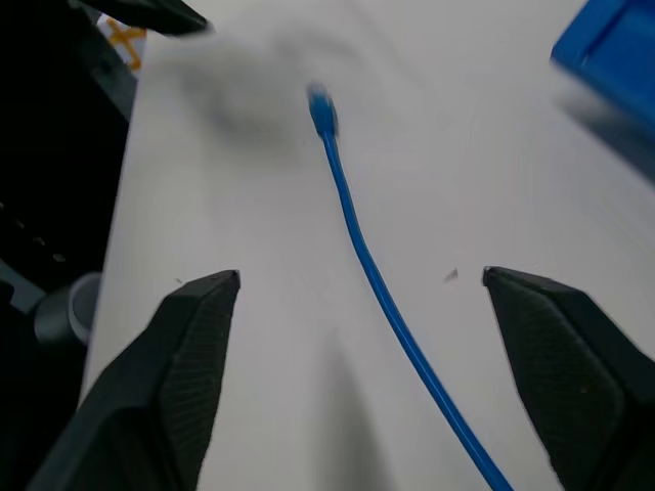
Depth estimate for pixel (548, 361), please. The depth is 2.9 inches.
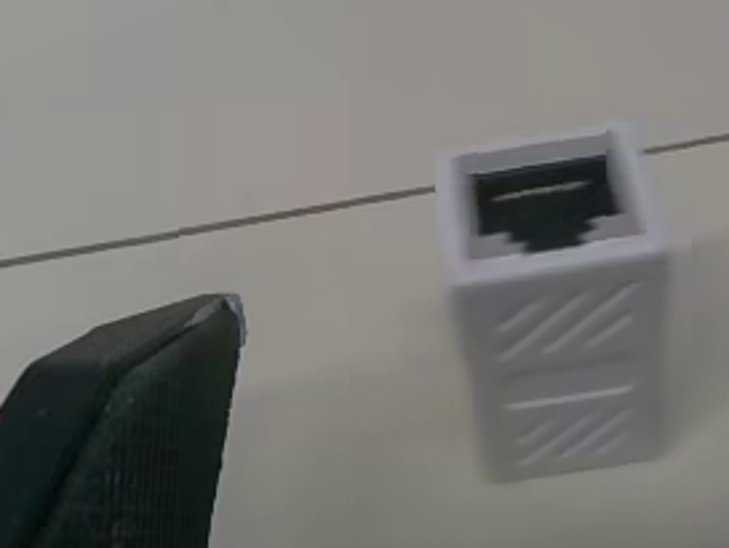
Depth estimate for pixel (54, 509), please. The depth is 2.6 inches.
